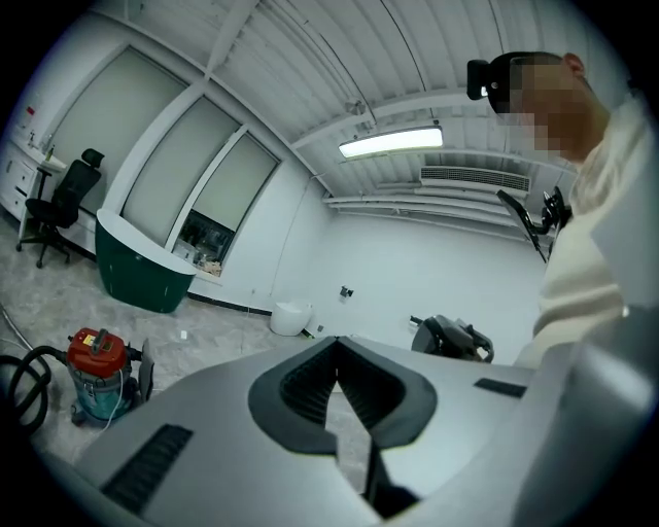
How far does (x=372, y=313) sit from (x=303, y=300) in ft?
4.315

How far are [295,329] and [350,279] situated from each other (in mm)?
1234

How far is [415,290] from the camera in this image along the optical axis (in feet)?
6.391

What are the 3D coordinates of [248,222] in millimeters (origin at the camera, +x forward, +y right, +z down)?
(2167, -1279, -603)

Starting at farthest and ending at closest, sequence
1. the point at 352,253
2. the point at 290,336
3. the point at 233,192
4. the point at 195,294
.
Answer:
the point at 352,253
the point at 290,336
the point at 233,192
the point at 195,294

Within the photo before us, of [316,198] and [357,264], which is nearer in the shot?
[357,264]

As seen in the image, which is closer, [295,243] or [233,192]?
[233,192]

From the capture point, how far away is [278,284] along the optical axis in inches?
109.43

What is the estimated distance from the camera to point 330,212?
3295 millimetres

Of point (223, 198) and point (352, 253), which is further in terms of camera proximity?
point (352, 253)

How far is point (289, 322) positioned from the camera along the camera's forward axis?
226.4cm

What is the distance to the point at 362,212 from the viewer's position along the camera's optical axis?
2929mm

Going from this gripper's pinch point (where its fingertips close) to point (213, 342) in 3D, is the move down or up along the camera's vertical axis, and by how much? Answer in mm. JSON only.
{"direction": "down", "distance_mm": 768}

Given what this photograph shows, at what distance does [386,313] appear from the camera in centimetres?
204.6

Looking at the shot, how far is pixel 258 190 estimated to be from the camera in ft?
7.503

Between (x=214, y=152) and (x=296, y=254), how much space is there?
214.1 centimetres

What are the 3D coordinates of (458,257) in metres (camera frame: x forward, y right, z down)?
(1.762, 1.700, -0.060)

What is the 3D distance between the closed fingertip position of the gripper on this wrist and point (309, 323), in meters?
2.784

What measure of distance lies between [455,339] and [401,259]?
89.23 inches

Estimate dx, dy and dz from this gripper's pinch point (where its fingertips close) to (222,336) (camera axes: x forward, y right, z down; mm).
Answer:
(1342, -1250, 786)

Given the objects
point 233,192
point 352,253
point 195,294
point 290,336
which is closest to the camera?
point 195,294

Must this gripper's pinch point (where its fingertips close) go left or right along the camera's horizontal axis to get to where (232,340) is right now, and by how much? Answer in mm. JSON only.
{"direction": "left", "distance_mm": 1145}

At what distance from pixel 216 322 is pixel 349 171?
3.010 meters

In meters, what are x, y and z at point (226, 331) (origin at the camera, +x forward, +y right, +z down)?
(1.556, -1.273, 0.836)

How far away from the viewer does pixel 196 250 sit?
72.50 inches

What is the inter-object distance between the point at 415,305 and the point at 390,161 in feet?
6.572

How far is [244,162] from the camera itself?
6.463 ft
